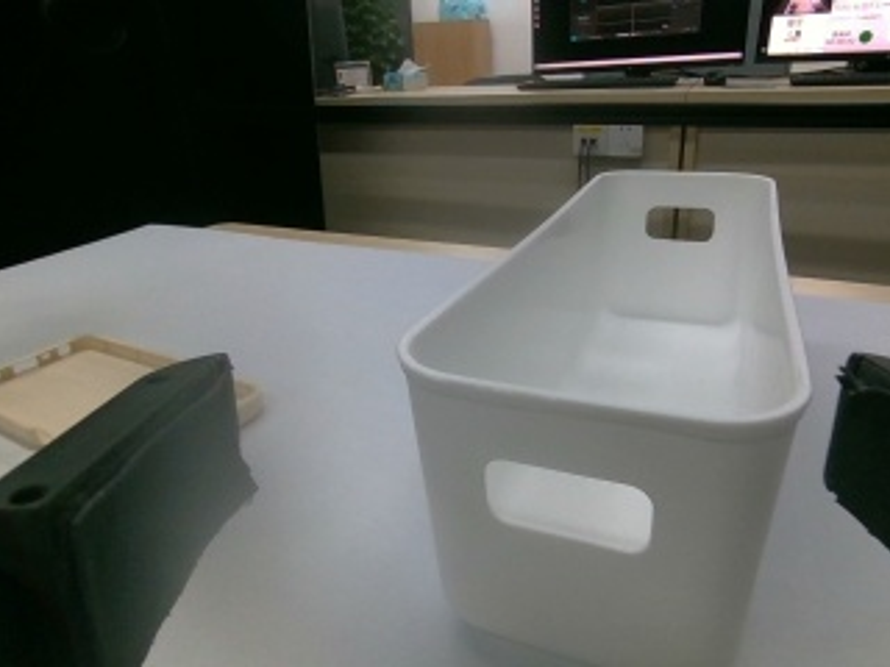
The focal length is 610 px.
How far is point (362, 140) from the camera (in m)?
1.771
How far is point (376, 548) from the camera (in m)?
0.225
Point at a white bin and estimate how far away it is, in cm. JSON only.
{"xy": [607, 376], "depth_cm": 32.8}
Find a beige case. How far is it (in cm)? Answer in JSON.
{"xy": [34, 396], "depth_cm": 34.5}
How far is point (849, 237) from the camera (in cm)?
138.7
